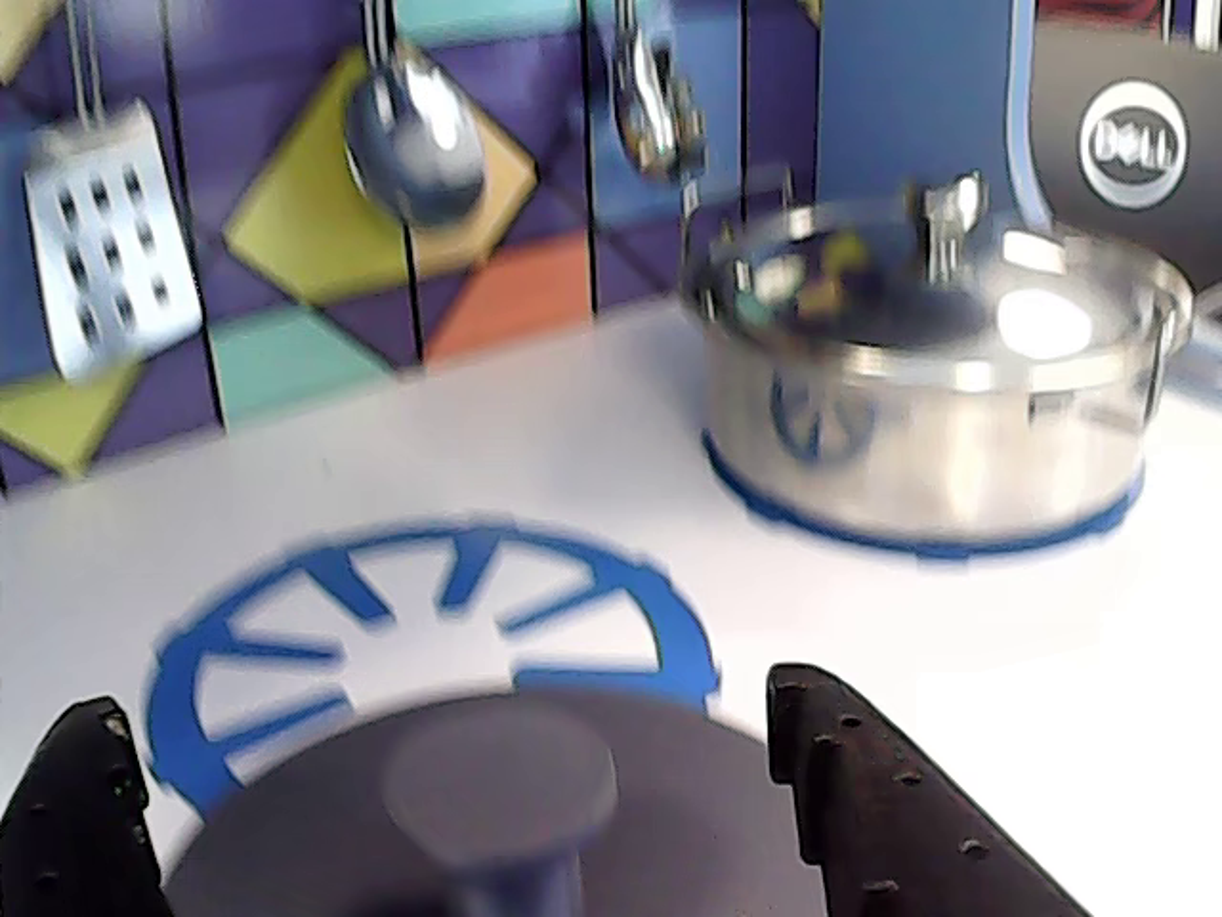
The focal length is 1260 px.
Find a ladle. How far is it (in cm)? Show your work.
Pixel: (413, 144)
Opposite edges: (346, 120), (468, 108)
Size in pixels = √((468 − 346)² + (120 − 108)²) = 123 px
Physical size ≈ 2.9 cm
Distance from the camera = focal length × physical size / size in pixels = 1260 × 2.9 / 123 = 29.7 cm
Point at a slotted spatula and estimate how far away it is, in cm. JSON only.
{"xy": [104, 241], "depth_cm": 26.1}
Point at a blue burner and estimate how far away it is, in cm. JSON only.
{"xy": [287, 631], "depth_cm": 22.6}
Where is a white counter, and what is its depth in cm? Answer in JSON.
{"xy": [573, 440], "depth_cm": 29.9}
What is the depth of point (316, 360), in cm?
31.8
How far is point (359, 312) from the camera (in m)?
0.321
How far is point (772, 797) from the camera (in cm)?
17.7
